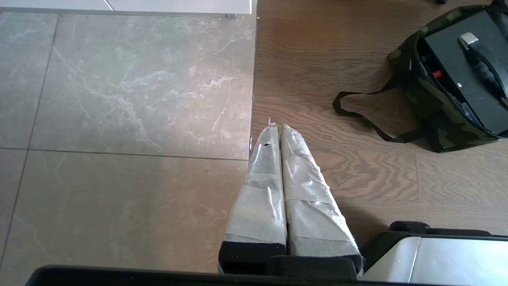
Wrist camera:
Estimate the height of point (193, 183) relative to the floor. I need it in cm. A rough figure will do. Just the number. 0
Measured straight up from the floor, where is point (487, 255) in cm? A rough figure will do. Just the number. 25
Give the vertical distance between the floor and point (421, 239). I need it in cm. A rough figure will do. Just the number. 25
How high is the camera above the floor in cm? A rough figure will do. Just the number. 67
